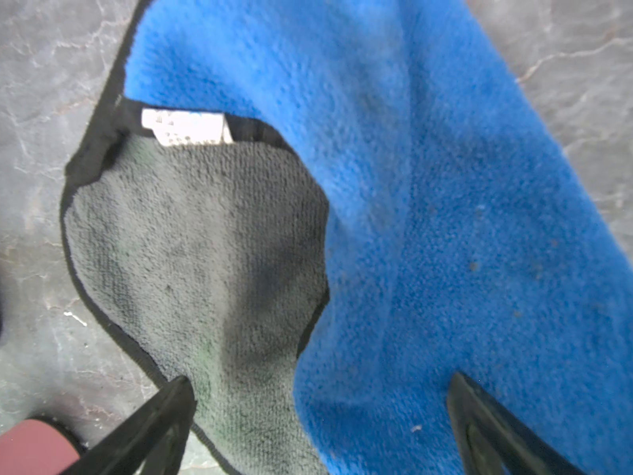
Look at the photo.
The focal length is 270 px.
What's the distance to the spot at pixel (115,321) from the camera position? About 135 mm.
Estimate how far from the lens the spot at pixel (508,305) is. About 84 mm.
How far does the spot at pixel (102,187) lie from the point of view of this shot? About 123 mm.
